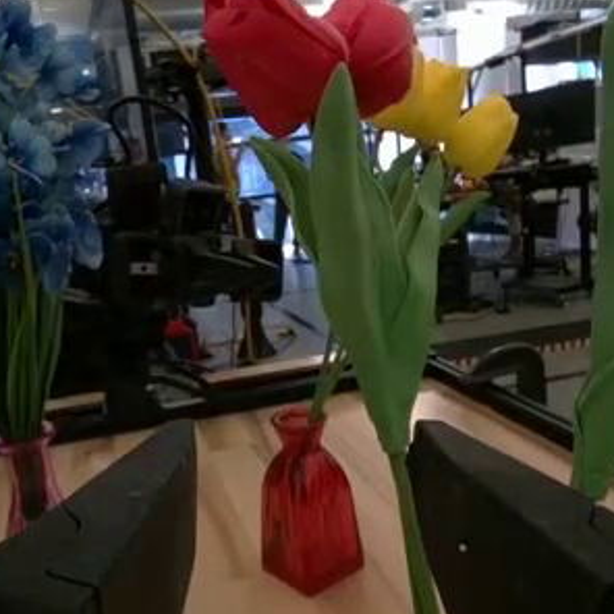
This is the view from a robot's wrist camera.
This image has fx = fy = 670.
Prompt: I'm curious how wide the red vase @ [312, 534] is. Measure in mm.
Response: Just about 58 mm.

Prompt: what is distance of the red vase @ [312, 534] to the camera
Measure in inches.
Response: The depth is 16.4 in.

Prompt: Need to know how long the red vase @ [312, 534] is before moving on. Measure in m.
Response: 0.114 m or so.

